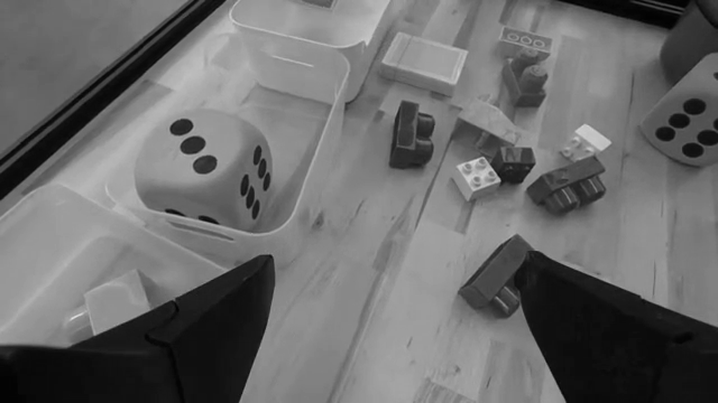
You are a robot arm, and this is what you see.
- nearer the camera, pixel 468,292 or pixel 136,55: Pixel 468,292.
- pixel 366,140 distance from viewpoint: 39cm.
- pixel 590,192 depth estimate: 33cm.
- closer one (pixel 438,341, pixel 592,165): Pixel 438,341.
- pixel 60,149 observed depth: 36cm.
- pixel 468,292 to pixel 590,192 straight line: 16cm.
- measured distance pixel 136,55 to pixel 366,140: 29cm.
